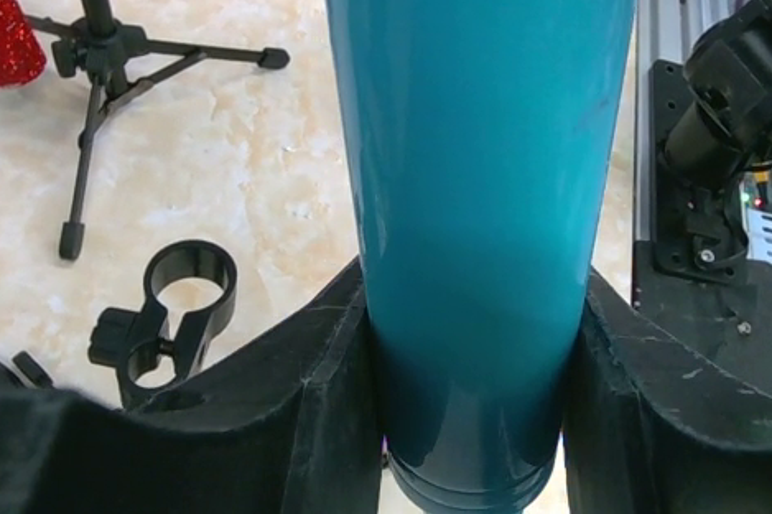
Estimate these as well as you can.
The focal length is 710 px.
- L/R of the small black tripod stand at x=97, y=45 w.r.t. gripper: left
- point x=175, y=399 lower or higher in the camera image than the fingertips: lower
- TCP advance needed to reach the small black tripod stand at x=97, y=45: 24 centimetres
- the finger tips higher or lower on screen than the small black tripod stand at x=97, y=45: lower
